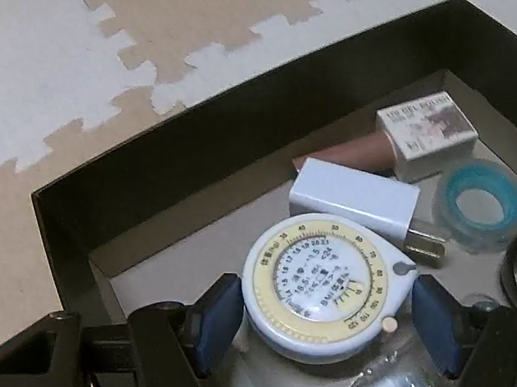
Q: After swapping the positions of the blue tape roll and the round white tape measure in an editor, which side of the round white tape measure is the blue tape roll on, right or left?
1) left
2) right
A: 1
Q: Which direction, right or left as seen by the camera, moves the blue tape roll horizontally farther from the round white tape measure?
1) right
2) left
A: 1
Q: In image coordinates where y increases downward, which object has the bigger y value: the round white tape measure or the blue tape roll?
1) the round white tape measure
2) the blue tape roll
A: 1
